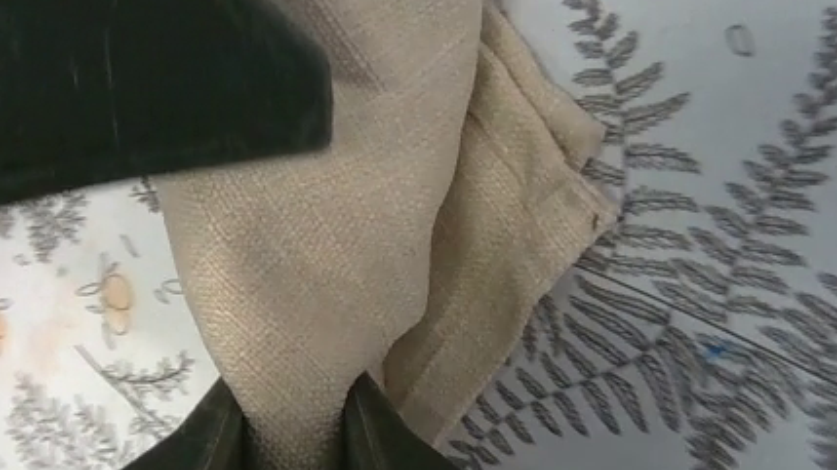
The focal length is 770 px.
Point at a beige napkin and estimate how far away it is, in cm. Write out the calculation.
Location: (410, 244)
Endpoints: (185, 282), (572, 259)
Apparent size = sqrt((572 - 185)^2 + (282 - 259)^2) = 388 px
True size: about 6.5 cm
Depth = focal length * true size / apparent size = 770 * 6.5 / 388 = 12.9 cm
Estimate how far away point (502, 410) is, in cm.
14.5
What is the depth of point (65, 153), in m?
0.082
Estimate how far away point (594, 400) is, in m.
0.135
